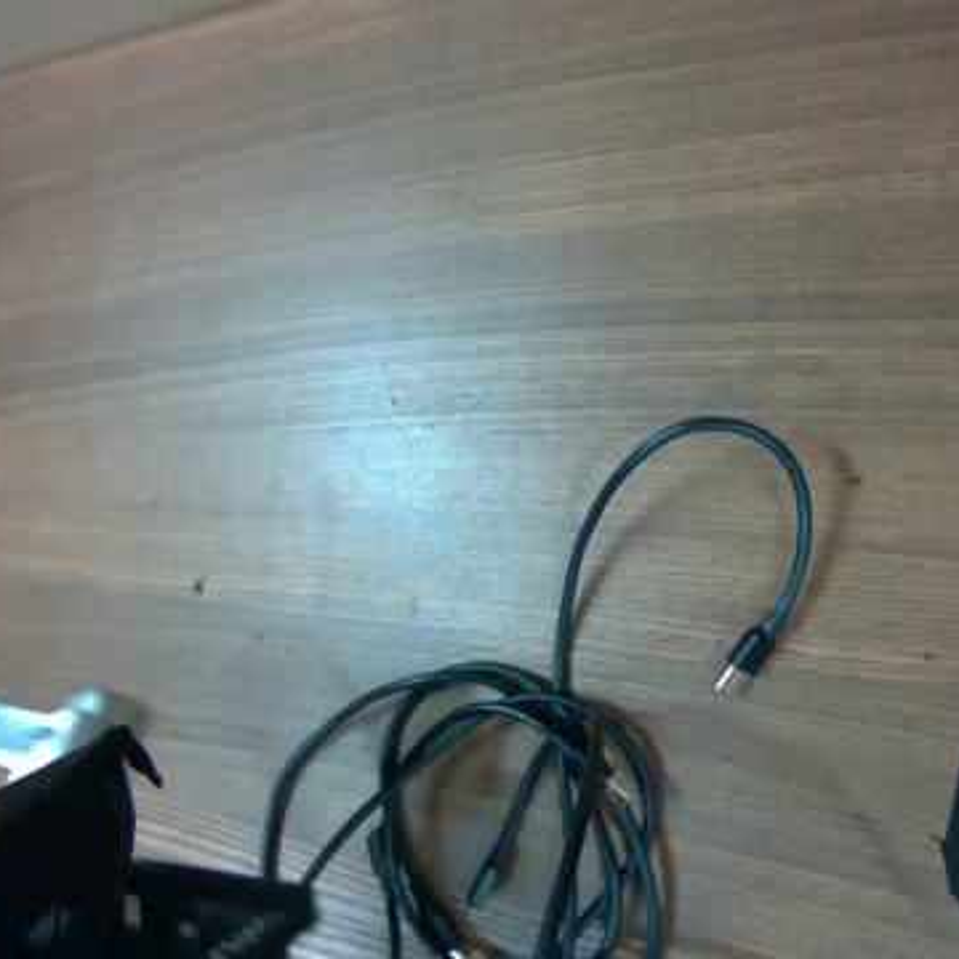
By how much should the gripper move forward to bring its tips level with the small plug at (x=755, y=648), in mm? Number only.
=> 237
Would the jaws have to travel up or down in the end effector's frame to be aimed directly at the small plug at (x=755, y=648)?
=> down
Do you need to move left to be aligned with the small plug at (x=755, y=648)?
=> nope
